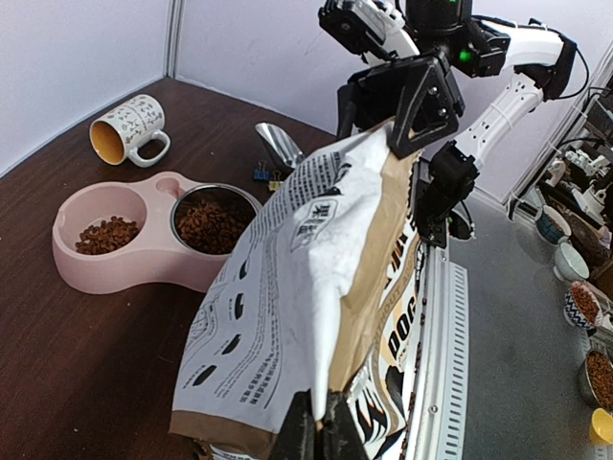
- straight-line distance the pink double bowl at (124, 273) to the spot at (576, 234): 1657 mm.
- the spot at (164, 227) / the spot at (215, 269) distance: 83 mm.
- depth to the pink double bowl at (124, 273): 334 mm.
